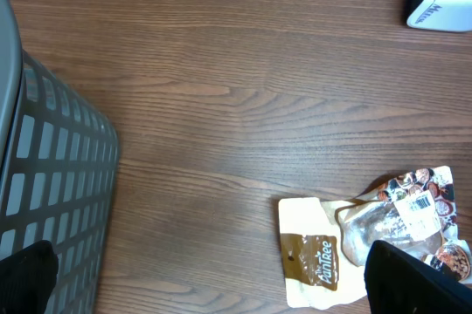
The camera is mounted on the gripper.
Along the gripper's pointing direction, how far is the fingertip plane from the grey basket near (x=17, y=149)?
about 3.2 inches

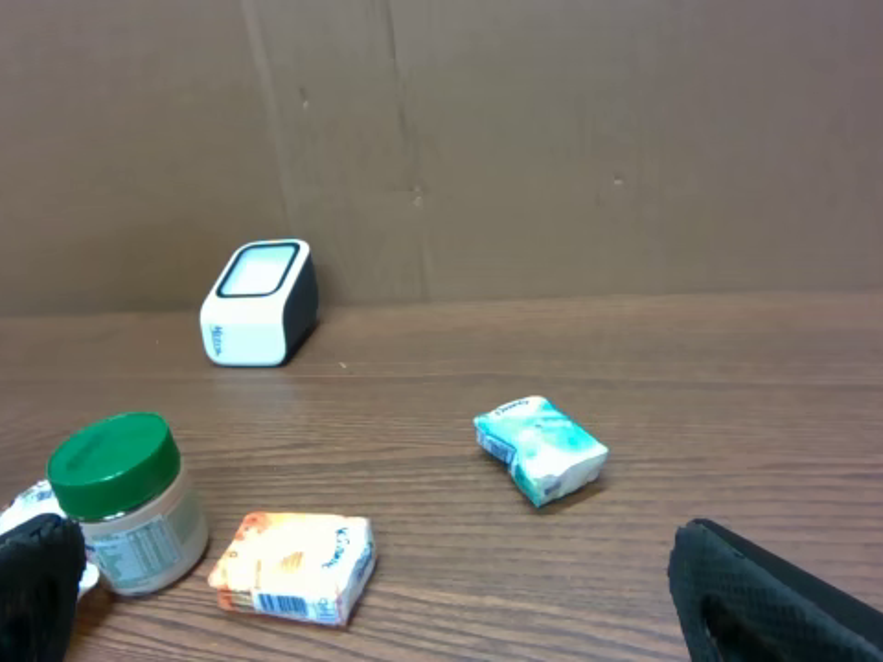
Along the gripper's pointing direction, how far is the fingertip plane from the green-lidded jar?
about 6.8 inches

